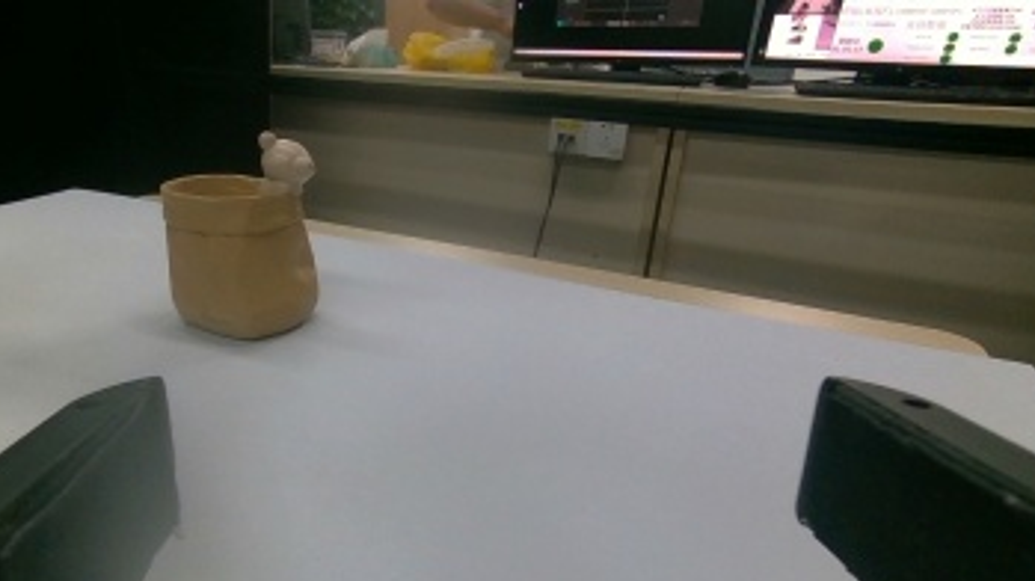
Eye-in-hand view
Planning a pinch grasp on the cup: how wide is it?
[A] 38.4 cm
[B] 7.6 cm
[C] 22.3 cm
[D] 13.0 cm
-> B
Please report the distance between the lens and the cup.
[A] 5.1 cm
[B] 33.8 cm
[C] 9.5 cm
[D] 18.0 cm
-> B
